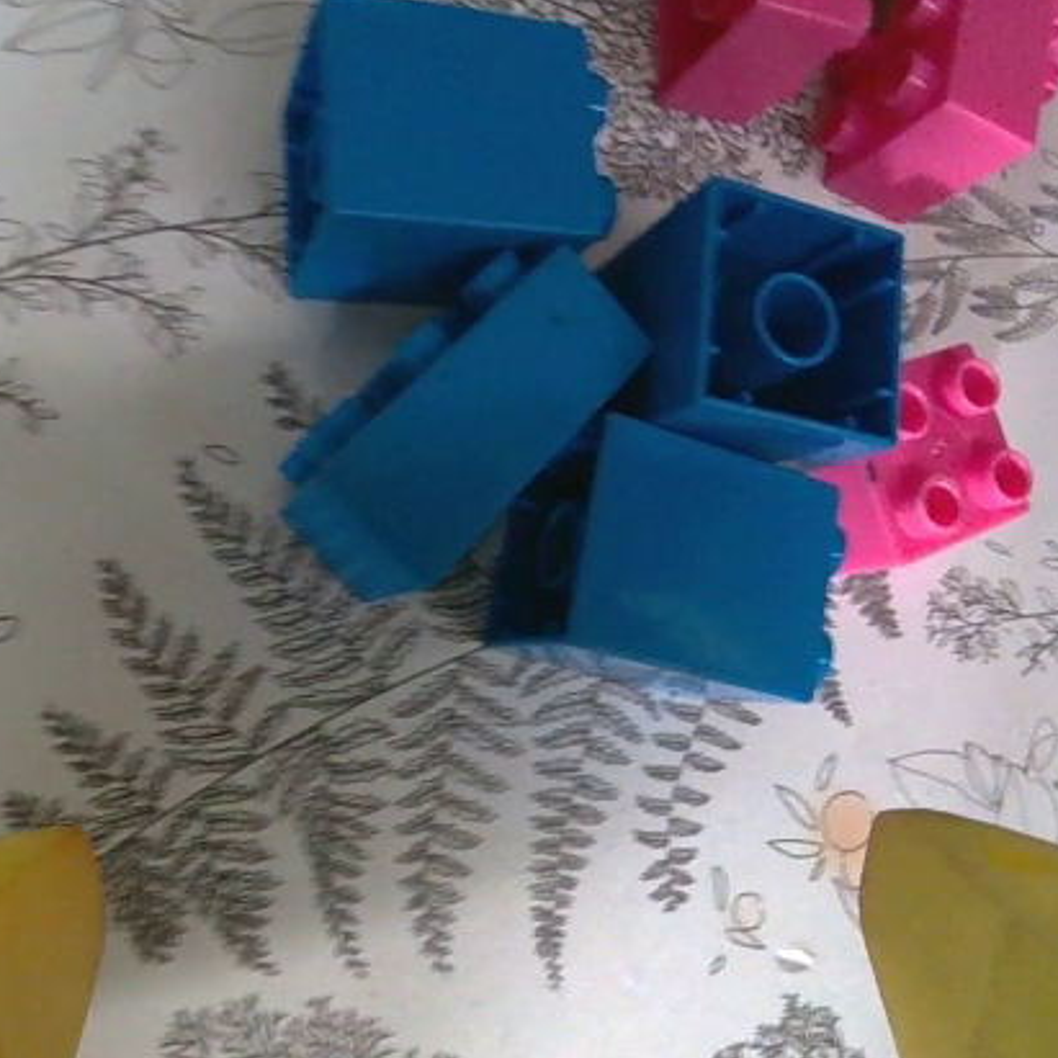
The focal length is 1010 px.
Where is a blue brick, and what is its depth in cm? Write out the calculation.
Location: (415, 464)
Edges: (321, 555), (607, 291)
Apparent size = √((607 − 321)² + (555 − 291)²) = 389 px
Physical size ≈ 5.2 cm
Depth = focal length × physical size ÷ apparent size = 1010 × 5.2 ÷ 389 = 13.5 cm
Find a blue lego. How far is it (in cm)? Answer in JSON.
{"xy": [438, 127], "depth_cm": 13.2}
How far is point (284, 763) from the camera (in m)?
0.144
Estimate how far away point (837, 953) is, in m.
0.168
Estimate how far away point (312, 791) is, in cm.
14.4
